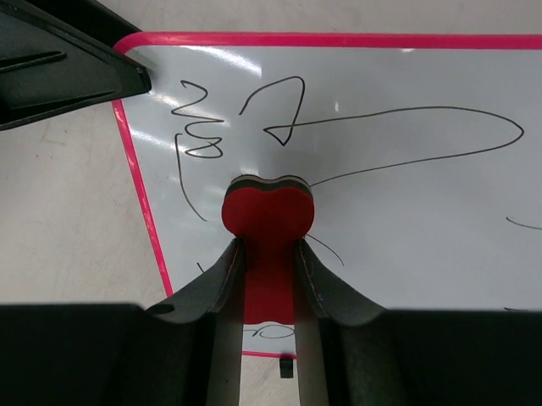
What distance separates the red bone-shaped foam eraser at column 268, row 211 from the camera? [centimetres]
It's roughly 14.0 centimetres from the lens.
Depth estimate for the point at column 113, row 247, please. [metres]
It's 0.358 metres away.
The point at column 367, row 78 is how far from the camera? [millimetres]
It's 168 millimetres away.
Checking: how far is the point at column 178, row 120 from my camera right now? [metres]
I'd estimate 0.188 metres.
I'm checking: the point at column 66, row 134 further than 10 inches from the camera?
yes
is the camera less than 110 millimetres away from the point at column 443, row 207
no
